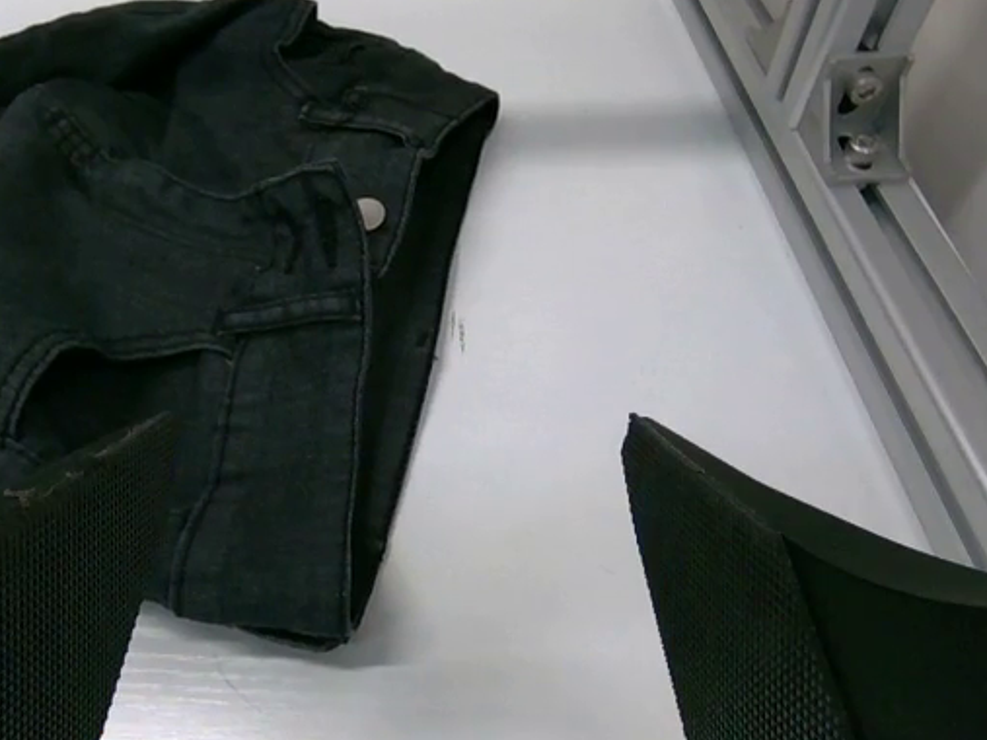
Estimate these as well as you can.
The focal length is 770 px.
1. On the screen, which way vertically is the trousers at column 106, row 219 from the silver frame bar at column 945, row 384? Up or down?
up
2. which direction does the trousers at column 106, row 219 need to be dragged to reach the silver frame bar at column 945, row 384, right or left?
right
